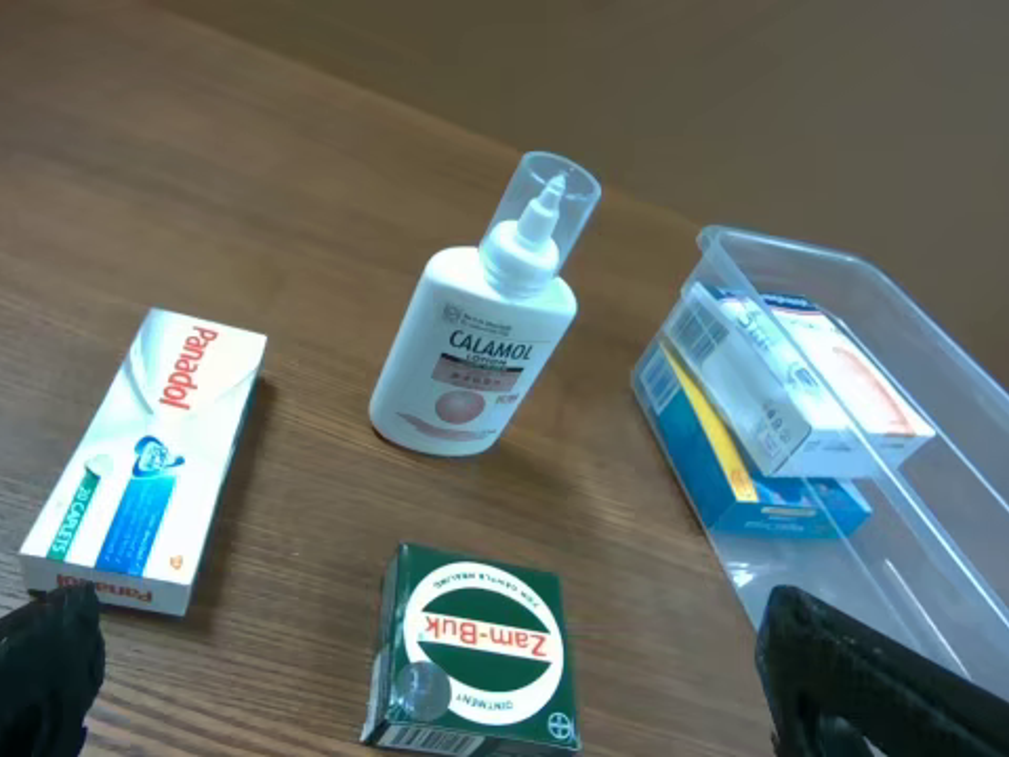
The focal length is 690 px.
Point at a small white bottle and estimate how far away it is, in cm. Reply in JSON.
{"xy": [490, 312], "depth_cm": 25.1}
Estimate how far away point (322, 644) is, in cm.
23.6
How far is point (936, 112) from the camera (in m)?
0.52
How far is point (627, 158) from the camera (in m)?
0.58
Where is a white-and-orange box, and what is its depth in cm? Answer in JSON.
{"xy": [118, 535], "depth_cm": 21.3}
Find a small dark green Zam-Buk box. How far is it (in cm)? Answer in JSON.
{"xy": [471, 665], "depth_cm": 21.9}
